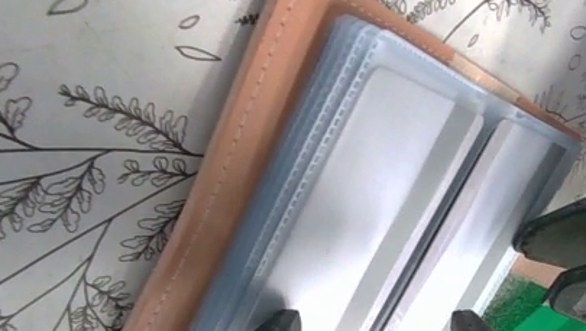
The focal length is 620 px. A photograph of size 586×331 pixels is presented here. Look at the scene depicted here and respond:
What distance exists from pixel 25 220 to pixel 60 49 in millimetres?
31

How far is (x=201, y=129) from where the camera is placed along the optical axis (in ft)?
0.416

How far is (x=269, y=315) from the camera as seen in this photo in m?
0.149

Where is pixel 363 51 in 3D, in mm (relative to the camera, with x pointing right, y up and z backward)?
(14, 22, -125)

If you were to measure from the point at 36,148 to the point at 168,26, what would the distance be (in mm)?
30

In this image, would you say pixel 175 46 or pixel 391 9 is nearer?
pixel 175 46

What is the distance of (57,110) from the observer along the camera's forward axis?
0.108 meters

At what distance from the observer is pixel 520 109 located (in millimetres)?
191

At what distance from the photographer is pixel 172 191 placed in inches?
5.10

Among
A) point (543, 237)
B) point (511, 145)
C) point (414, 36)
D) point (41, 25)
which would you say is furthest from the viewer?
point (543, 237)

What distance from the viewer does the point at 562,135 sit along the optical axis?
199 mm

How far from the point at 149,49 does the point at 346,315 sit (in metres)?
0.091

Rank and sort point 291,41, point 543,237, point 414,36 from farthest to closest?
1. point 543,237
2. point 414,36
3. point 291,41

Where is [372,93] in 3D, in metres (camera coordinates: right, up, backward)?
(0.017, 0.015, -0.132)

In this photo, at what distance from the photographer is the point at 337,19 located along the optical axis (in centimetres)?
12.7

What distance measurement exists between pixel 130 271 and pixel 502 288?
0.594 feet

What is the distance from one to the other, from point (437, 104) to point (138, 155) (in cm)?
7.0

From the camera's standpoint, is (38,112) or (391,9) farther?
(391,9)

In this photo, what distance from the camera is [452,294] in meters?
0.202

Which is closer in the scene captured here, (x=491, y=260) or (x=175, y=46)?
(x=175, y=46)

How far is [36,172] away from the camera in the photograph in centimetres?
11.1

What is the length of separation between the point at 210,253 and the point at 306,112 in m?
0.038

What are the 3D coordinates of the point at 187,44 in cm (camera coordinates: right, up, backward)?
(-1.8, 2.1, -11.7)
